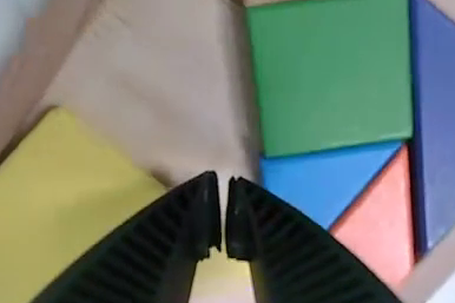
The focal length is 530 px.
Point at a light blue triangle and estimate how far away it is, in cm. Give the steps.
Pixel: (321, 178)
Opposite edges: (331, 151), (339, 215)
Size in pixels = sqrt((339 - 331)**2 + (215 - 151)**2) = 64 px
Physical size ~ 1.7 cm
Depth = focal length * physical size / size in pixels = 530 * 1.7 / 64 = 14.1 cm
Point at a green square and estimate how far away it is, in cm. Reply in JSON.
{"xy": [330, 68], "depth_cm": 12.2}
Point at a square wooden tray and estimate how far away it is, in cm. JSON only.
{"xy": [80, 25], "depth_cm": 12.2}
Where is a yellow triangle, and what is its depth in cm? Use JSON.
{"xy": [33, 224], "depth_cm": 12.9}
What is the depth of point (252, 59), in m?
0.123
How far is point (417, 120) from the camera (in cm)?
12.7
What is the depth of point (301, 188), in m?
0.130
